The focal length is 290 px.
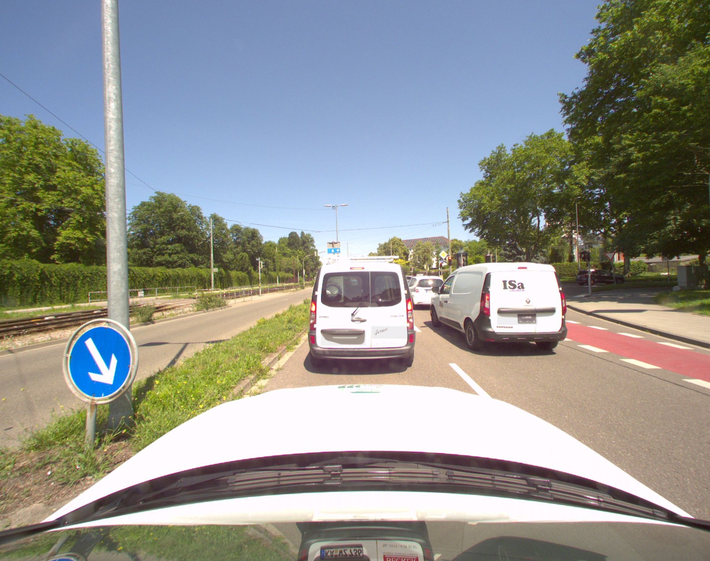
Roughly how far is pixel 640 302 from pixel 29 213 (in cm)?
4017

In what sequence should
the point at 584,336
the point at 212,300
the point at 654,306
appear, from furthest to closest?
the point at 212,300 → the point at 654,306 → the point at 584,336

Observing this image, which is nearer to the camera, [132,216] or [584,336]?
[584,336]

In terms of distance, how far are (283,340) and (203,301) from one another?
10468 millimetres

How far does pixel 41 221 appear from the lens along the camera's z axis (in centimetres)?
2459

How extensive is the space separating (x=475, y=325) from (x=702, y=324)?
6798 mm

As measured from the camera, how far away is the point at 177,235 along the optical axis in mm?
42057

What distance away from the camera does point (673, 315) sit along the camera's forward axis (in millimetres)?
8906

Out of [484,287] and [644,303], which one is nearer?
[484,287]

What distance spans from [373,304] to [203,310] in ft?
42.1

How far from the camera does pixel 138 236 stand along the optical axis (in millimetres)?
44026

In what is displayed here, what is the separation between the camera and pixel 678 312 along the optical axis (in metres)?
9.53

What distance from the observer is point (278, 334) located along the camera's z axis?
671 centimetres

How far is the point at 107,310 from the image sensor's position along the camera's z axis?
1789cm

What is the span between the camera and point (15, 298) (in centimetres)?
1827

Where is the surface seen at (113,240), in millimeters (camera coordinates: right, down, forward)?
(-21170, -3485, 25323)

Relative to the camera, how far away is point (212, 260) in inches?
1670

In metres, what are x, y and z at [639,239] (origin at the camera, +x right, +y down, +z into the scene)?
(15.99, -2.28, 16.10)

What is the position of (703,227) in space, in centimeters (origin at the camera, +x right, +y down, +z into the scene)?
(1925, -287, 1577)

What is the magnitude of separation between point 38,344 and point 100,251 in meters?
22.8

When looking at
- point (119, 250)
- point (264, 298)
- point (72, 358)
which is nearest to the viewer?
point (72, 358)

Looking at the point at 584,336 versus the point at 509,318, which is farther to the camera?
the point at 584,336

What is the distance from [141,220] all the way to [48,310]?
108 feet
